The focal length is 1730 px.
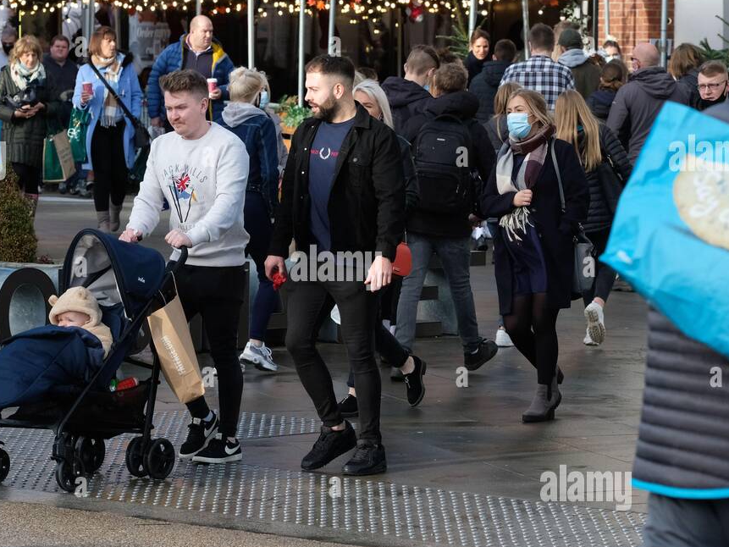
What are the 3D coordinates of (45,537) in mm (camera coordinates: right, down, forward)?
(-1261, 1042, 6813)

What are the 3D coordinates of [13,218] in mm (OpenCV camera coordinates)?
(-2312, -366, 11411)

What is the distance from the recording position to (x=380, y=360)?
1134 centimetres

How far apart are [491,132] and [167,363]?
7.46 metres

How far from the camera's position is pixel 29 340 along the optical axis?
25.1ft

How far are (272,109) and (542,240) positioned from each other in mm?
5828

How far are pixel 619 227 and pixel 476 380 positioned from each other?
737 cm

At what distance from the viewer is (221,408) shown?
842 centimetres

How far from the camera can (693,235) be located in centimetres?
344

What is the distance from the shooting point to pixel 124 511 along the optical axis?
7407mm

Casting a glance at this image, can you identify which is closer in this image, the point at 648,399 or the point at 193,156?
the point at 648,399

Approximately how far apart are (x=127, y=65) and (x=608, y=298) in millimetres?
5311

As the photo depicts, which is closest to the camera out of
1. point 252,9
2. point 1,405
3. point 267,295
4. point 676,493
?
point 676,493

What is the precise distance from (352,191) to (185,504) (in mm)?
1645

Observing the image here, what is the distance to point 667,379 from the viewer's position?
3581 mm

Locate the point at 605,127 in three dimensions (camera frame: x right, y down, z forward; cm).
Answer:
(174, -105, 1257)

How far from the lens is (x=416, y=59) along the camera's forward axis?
1216cm

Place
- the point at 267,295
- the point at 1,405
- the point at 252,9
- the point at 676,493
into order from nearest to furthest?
the point at 676,493 < the point at 1,405 < the point at 267,295 < the point at 252,9

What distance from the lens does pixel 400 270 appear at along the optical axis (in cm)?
834

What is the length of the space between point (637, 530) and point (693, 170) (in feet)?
12.9

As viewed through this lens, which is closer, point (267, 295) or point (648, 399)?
point (648, 399)

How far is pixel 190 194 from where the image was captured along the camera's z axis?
8.29 metres

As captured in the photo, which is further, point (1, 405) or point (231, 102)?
point (231, 102)
